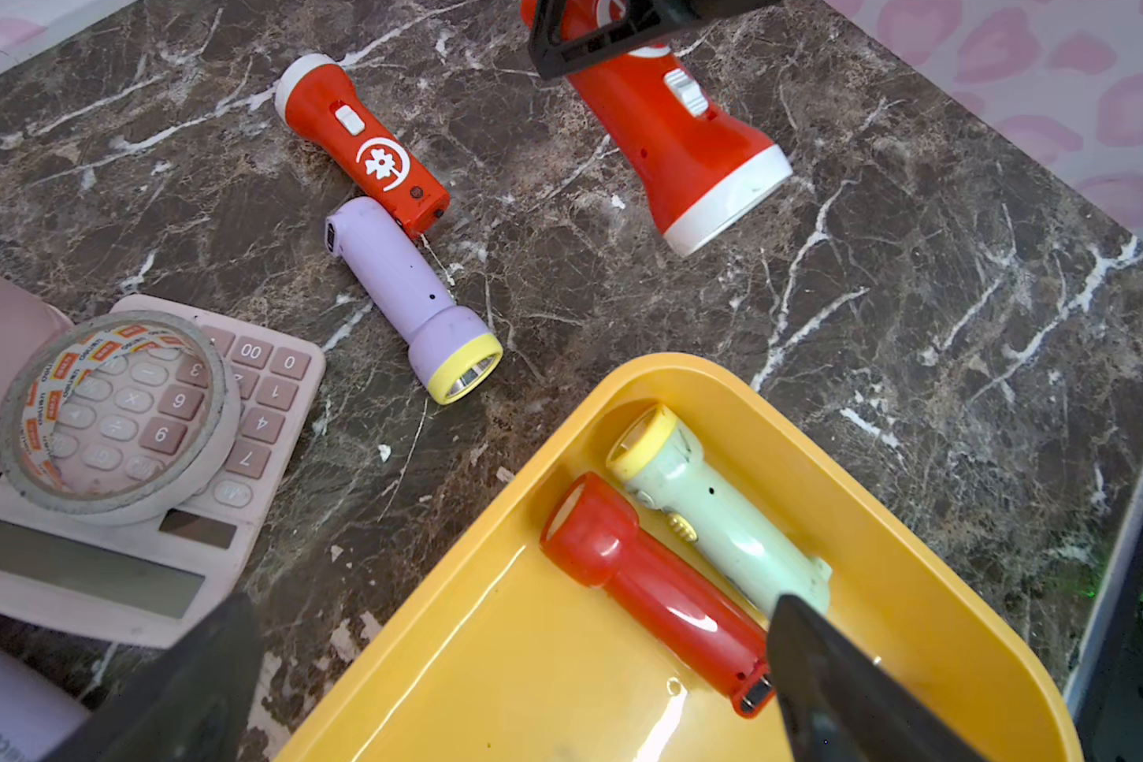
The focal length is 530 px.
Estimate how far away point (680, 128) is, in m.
0.19
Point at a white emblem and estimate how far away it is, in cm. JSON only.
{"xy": [389, 162], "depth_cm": 31.4}
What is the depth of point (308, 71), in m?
0.31
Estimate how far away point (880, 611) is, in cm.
27.6
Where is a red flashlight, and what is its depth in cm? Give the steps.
Position in the image: (594, 540)
Endpoints: (642, 624), (693, 568)
Size in pixels = sqrt((693 - 642)^2 + (624 - 568)^2) = 76 px
Actual size ≈ 3.4 cm
Distance = focal length * actual size / size in pixels = 530 * 3.4 / 76 = 23.7 cm
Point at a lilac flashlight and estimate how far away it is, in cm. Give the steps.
Position in the image: (452, 343)
Endpoints: (342, 205), (477, 384)
Size in pixels = sqrt((477 - 342)^2 + (384 - 205)^2) = 224 px
Actual size ≈ 12.0 cm
Distance = focal length * actual size / size in pixels = 530 * 12.0 / 224 = 28.4 cm
